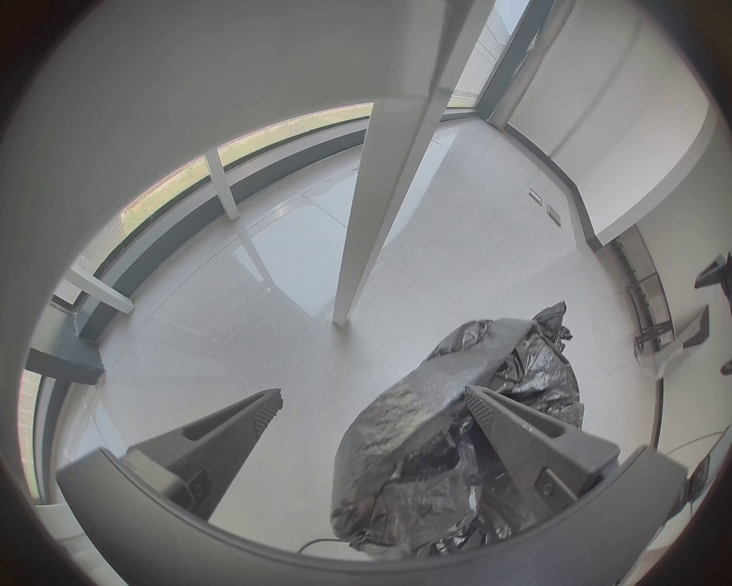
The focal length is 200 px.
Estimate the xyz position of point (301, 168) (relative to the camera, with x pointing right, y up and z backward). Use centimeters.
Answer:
(-19.8, 38.2, -52.3)

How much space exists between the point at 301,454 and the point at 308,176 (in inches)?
26.43

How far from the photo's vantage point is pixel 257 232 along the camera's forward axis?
16.42 inches

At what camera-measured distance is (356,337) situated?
1.248ft

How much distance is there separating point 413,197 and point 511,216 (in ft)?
1.55

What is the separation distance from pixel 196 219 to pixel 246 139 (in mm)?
256

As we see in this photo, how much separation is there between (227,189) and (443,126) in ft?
4.17

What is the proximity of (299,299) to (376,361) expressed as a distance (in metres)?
0.19

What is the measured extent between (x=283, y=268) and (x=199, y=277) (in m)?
0.19

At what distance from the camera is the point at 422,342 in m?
0.41

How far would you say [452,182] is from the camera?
0.66m

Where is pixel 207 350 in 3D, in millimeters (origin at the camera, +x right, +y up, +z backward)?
(-299, -106, -299)

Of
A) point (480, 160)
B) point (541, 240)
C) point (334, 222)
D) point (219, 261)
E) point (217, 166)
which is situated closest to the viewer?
point (217, 166)

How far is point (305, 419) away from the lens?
0.29 m

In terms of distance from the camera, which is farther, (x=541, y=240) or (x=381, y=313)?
(x=541, y=240)

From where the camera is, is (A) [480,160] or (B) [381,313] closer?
(B) [381,313]

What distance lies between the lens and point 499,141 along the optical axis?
1173mm

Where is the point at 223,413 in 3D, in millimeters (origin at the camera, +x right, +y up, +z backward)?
(-56, -47, -59)

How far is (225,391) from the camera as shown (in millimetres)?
279

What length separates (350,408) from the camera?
323 millimetres

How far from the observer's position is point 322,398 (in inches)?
12.55

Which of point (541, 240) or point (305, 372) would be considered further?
point (541, 240)

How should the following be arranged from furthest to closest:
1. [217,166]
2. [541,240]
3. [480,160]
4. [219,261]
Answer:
[480,160] → [541,240] → [219,261] → [217,166]
